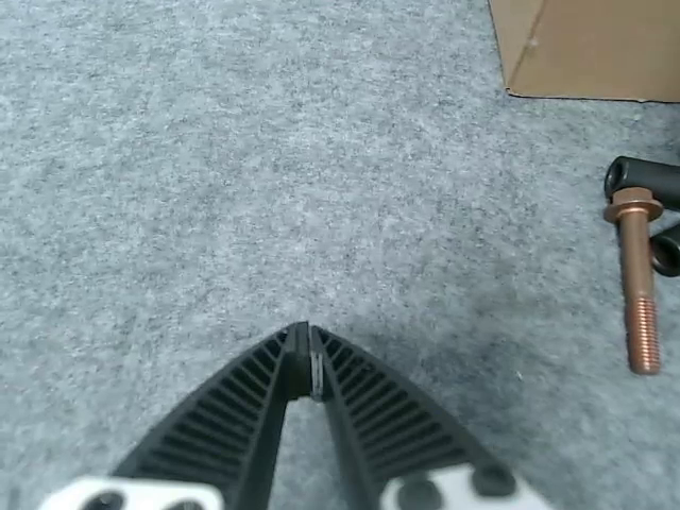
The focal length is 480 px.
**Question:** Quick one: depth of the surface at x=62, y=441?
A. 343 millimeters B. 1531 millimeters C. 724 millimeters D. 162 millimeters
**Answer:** D.

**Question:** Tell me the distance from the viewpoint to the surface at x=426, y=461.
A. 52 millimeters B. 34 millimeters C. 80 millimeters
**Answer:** C.

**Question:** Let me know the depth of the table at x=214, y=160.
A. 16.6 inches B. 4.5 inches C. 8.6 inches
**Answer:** C.

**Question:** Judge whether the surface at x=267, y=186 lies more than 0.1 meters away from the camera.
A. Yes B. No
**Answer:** A.

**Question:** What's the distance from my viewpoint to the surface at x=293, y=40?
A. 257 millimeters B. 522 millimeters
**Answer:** A.

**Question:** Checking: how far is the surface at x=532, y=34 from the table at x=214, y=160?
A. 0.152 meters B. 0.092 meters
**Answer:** A.

